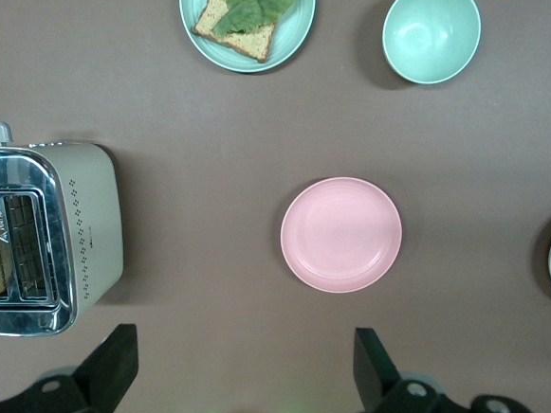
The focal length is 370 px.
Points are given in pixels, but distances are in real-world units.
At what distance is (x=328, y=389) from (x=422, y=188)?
40.9 cm

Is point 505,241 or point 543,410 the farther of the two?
point 543,410

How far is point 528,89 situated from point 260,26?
0.430 metres

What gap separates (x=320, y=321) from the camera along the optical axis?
66.1cm

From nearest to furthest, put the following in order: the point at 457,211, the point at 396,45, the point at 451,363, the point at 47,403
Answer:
the point at 47,403 < the point at 396,45 < the point at 457,211 < the point at 451,363

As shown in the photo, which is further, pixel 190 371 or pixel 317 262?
pixel 190 371

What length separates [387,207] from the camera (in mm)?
609

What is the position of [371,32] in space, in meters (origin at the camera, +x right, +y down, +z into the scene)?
(0.147, -0.267, 0.565)

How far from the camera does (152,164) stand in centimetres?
60.7

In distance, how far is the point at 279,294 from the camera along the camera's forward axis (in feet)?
2.139

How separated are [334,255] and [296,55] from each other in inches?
13.08

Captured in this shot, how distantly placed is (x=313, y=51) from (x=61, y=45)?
15.63 inches

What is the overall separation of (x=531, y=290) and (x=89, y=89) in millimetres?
821

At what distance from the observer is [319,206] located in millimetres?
617

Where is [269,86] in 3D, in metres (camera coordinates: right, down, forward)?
(-0.009, -0.190, 0.582)

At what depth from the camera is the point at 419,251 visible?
0.634 metres

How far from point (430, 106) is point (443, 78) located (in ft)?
0.162

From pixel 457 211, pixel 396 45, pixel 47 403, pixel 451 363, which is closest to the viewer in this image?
pixel 47 403

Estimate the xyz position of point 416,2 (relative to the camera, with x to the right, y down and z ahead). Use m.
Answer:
(0.206, -0.298, 0.537)

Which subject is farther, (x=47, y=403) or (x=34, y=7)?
(x=34, y=7)

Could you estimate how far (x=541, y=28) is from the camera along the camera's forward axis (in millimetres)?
562

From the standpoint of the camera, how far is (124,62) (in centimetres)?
57.5

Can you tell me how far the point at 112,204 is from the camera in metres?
0.580
